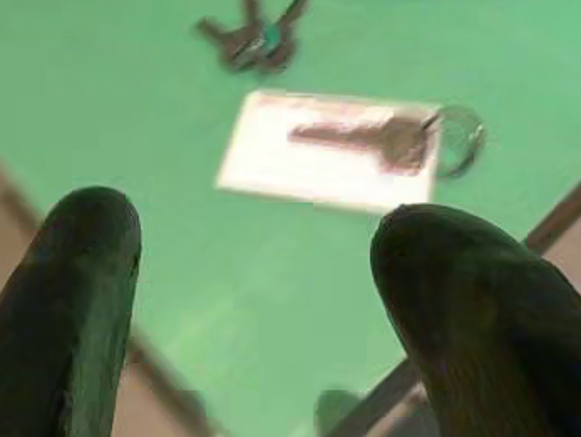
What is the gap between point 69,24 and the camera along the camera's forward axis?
34.0 centimetres

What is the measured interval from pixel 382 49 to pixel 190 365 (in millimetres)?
164

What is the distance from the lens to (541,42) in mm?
301

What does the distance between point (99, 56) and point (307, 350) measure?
18.2cm

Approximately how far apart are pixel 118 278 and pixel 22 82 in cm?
26.7

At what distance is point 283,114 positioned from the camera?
290 mm

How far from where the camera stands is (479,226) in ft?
0.304

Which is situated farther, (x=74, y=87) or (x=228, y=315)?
(x=74, y=87)

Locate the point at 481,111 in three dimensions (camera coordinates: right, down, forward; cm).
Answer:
(7.7, -4.4, 28.6)

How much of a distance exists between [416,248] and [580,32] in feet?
0.809

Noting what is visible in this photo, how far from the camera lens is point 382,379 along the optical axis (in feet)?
0.766

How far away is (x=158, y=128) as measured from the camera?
0.299m

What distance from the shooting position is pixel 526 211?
261 mm

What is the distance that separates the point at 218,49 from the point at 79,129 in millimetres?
76

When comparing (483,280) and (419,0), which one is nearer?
(483,280)

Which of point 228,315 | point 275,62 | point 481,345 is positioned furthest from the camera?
point 275,62

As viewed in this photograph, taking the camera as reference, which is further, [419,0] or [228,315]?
[419,0]

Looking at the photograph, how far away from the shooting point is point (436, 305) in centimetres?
8.9

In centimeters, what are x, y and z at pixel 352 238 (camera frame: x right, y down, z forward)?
(2.3, 0.7, 26.0)

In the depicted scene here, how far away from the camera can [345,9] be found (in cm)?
32.3

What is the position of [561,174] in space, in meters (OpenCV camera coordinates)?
(0.101, -0.017, 0.268)

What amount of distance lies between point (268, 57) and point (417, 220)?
225 mm

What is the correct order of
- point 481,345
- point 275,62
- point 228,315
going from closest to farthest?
point 481,345 < point 228,315 < point 275,62
